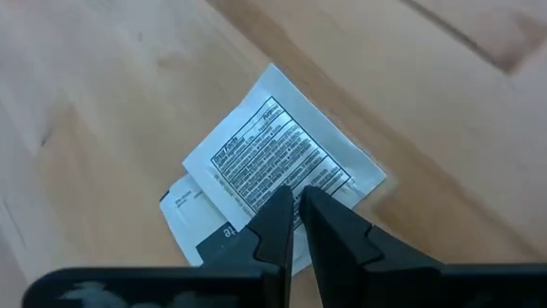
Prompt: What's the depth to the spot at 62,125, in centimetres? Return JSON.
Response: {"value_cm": 12.7}

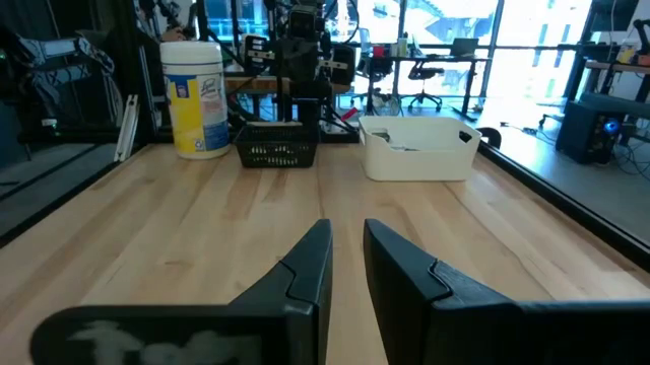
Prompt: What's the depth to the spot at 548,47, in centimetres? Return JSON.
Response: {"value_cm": 398.8}

